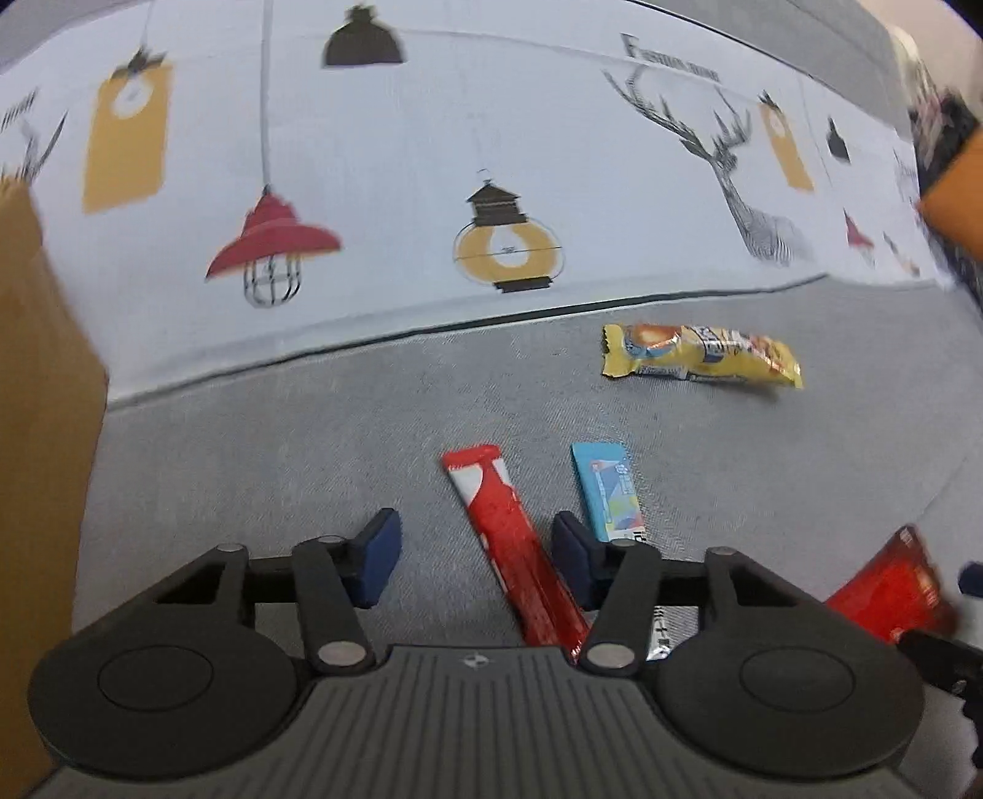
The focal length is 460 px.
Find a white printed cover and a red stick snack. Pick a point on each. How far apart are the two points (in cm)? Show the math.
White printed cover: at (430, 154), depth ≈ 24.9 cm
Red stick snack: at (513, 547), depth ≈ 15.8 cm
Difference across the image ≈ 21.0 cm
Depth difference = 24.9 - 15.8 = 9.1 cm
Distance = √(difference across the image² + depth difference²) = √(21.0² + 9.1²) = 22.9 cm
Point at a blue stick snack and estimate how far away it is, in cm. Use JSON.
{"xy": [612, 495], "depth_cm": 17.3}
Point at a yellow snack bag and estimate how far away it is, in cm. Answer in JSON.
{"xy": [701, 357], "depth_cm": 21.7}
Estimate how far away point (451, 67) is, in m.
0.25
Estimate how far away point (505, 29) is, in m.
0.26
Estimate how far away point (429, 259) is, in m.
0.24
